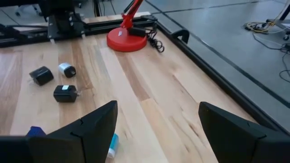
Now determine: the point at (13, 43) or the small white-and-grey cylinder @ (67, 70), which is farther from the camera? point at (13, 43)
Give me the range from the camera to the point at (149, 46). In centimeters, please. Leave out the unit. 53.9
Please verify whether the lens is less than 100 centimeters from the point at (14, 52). Yes.
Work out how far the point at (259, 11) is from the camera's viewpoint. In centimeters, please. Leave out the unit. 377.6
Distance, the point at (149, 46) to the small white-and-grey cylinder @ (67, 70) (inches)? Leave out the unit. 11.3
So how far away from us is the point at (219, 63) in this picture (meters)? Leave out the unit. 2.166
